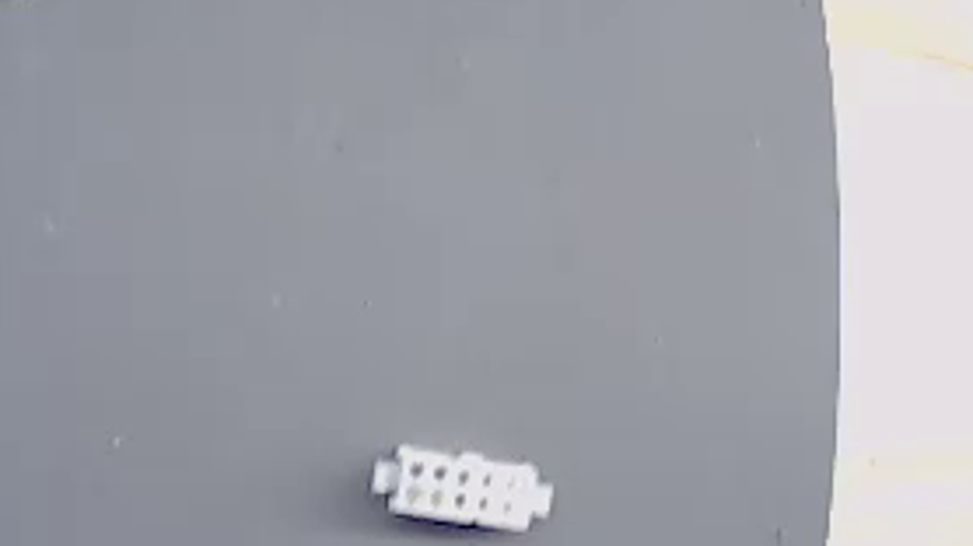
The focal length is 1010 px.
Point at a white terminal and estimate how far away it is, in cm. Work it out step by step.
Position in the image: (470, 491)
Edge pixels: (371, 478), (551, 501)
Size in the image = √((551 - 371)² + (501 - 478)²) = 181 px
True size ≈ 3.1 cm
Distance = focal length · true size / size in the image = 1010 · 3.1 / 181 = 17.3 cm
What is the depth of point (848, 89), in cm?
20.3
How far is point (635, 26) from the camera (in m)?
0.20
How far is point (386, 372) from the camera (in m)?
0.19
